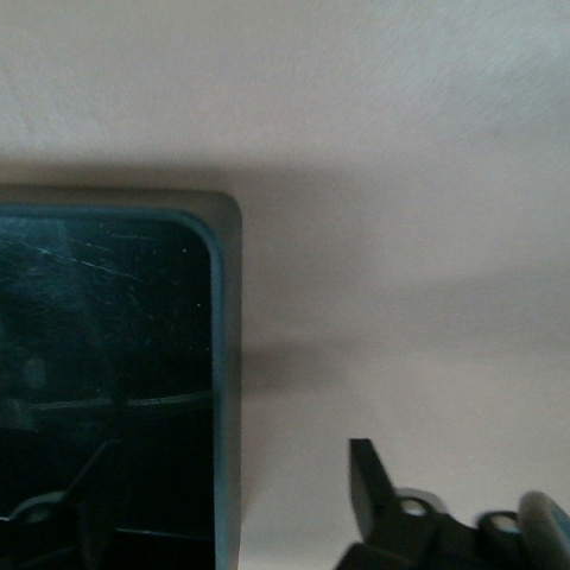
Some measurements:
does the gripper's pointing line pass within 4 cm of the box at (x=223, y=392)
yes
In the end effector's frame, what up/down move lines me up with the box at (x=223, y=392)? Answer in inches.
0.8 in up
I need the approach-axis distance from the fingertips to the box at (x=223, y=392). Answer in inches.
0.2 in
